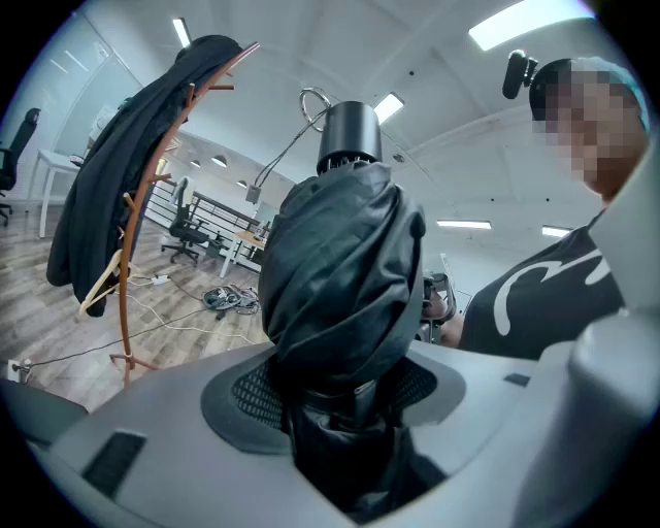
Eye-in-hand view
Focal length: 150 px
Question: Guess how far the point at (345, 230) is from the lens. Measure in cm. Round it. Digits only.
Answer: 7

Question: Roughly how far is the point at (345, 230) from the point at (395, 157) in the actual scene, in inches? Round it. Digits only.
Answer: 115

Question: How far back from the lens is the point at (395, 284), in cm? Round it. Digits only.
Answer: 7

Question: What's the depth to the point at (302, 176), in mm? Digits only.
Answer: 3487

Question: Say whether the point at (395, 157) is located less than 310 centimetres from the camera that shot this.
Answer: yep

